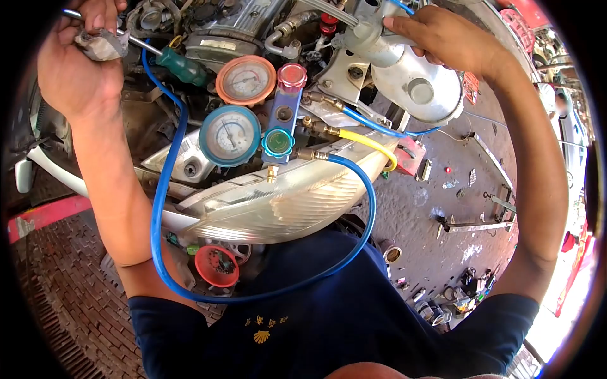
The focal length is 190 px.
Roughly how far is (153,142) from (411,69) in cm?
54.7

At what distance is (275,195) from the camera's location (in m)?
0.283

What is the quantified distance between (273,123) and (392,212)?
1548 mm

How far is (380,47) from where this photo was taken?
182 mm

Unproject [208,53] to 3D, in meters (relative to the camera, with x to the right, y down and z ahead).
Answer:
(-0.197, -0.283, 0.295)

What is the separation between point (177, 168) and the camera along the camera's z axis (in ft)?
0.856

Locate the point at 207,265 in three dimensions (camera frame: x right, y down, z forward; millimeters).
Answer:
(-755, 600, 1322)

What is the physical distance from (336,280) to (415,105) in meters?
0.324

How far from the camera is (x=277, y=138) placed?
8.01 inches

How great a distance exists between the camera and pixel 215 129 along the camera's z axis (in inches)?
9.10

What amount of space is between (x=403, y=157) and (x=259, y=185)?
47.18 inches

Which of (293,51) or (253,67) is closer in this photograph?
(253,67)

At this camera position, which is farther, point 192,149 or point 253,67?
point 192,149

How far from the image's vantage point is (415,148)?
1.133 metres

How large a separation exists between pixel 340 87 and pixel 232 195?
0.242 metres

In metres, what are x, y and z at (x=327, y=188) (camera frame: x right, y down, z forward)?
(0.038, -0.002, 0.292)

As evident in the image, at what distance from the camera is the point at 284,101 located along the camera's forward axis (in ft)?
0.764

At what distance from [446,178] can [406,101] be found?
5.604 ft

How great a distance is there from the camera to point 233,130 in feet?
0.765

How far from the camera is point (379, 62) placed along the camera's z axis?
211 mm
